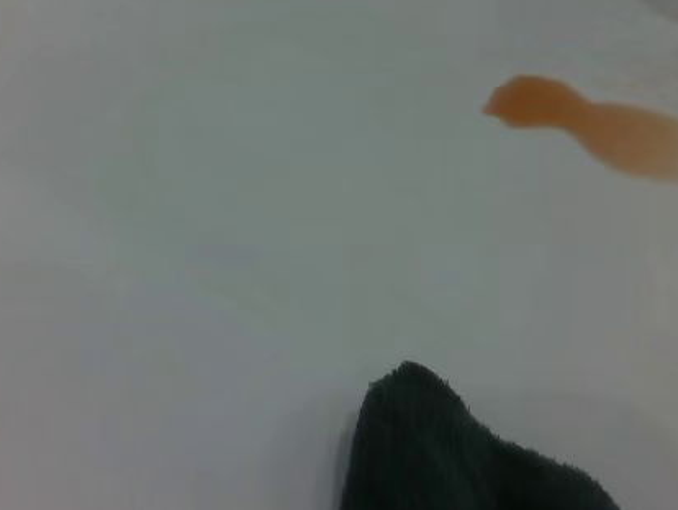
The distance from the camera to the spot at x=428, y=59 is 15 inches.
The spot at x=22, y=204 lies at roughly 12 inches from the camera.
The photo places the spot at x=94, y=43 at a depth of 15 inches.
The spot at x=63, y=59 lies at a distance from the spot at x=387, y=478 of about 8 inches.
Between the spot at x=580, y=46 and the spot at x=387, y=478, the more distant from the lens is the spot at x=580, y=46.
The estimated depth of the spot at x=63, y=59 from the camera is 14 inches.
The camera is separated from the spot at x=369, y=507 by 9 inches.
The straight-line distance between the spot at x=580, y=46 and the spot at x=94, y=43 is 8 inches.
